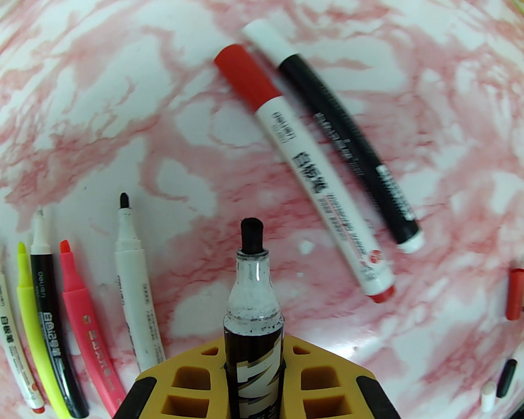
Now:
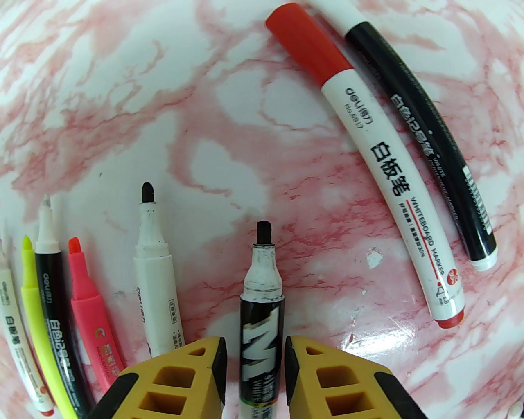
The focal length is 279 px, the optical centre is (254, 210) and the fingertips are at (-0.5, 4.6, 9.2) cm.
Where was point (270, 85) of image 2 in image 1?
[217, 112]
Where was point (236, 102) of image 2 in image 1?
[190, 127]
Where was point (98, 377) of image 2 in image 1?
[85, 362]
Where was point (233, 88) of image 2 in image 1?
[188, 116]
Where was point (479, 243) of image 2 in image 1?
[400, 228]
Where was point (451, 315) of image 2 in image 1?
[380, 290]
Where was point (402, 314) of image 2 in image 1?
[338, 293]
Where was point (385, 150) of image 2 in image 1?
[305, 158]
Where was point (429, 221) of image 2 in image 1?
[348, 211]
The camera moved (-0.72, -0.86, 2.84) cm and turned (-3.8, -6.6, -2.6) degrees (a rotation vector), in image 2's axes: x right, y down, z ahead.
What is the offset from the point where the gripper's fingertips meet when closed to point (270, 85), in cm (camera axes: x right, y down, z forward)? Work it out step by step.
Same point in image 1: (217, 112)
Lens distortion: too large to triangulate
Depth by eye ≈ 10.0 cm
Right of the camera ≈ 0.6 cm
Down from the camera ≈ -4.9 cm
From the fingertips = (right, down, depth) - fingertips = (0.6, -4.9, 10.0) - (-0.5, 4.6, 9.2) = (1.1, -9.5, 0.8) cm
Between the fingers? no
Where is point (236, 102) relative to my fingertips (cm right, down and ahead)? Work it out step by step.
Same point in image 1: (190, 127)
Lens distortion: too large to triangulate
Depth by eye ≈ 10.1 cm
Right of the camera ≈ -0.7 cm
Down from the camera ≈ -4.2 cm
From the fingertips = (right, down, depth) - fingertips = (-0.7, -4.2, 10.1) - (-0.5, 4.6, 9.2) = (-0.2, -8.8, 0.9) cm
Between the fingers? no
